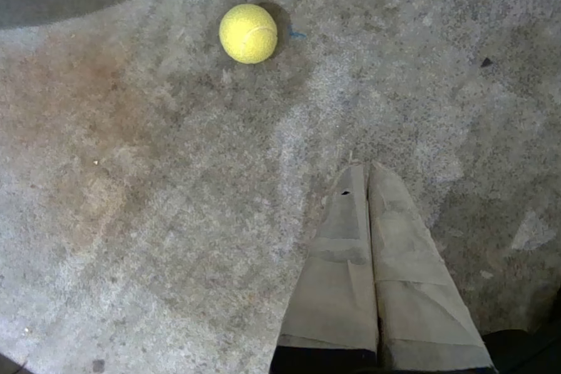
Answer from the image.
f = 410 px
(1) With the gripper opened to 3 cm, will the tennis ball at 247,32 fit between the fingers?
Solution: Nope.
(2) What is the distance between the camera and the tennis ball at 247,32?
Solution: I'd say 45.2 cm.
